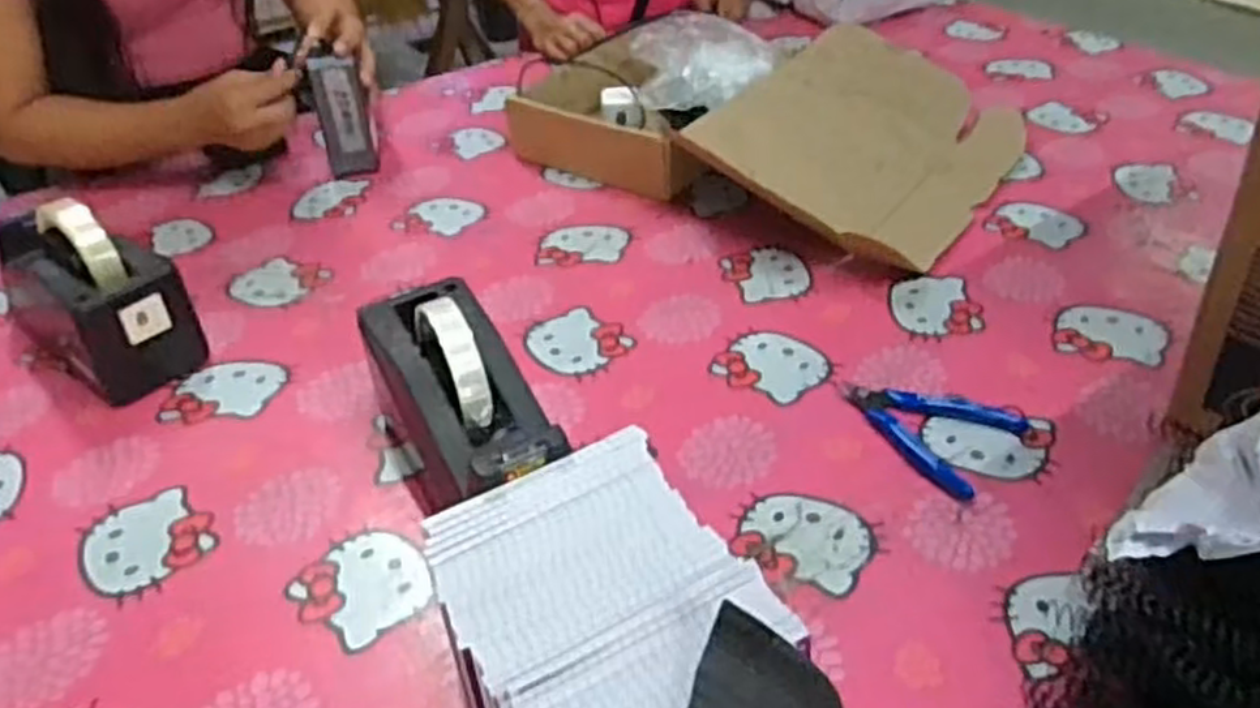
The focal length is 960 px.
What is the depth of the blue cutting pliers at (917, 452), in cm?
65.1
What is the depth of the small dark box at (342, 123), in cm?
98.7
